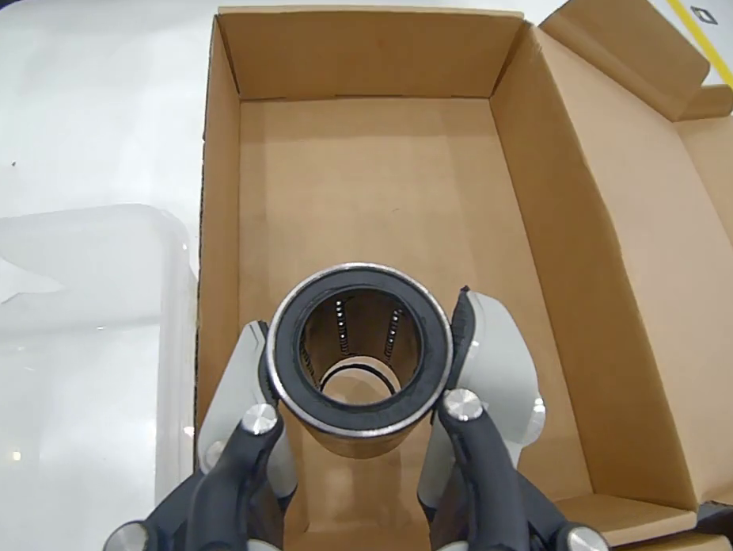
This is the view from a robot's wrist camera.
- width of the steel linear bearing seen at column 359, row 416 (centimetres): 5.2
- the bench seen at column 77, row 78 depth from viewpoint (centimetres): 29.3
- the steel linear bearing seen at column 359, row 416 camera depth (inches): 3.9
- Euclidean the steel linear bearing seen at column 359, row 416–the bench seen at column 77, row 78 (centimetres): 38.0
